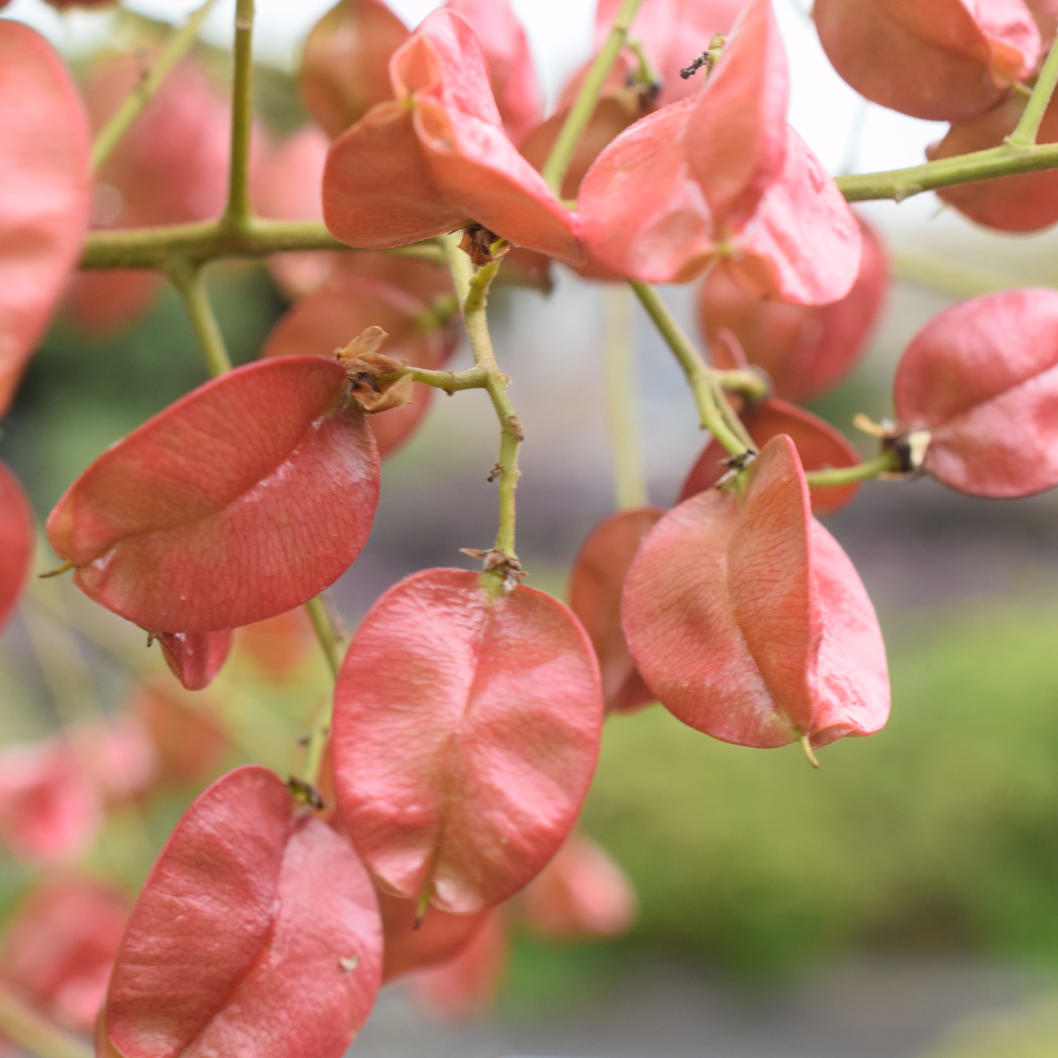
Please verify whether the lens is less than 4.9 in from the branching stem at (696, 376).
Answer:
No
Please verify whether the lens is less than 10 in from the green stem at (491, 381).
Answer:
Yes
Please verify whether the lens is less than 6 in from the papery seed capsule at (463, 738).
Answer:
No
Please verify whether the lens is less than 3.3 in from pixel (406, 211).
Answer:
No
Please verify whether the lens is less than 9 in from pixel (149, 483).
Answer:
Yes
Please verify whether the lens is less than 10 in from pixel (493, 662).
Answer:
Yes
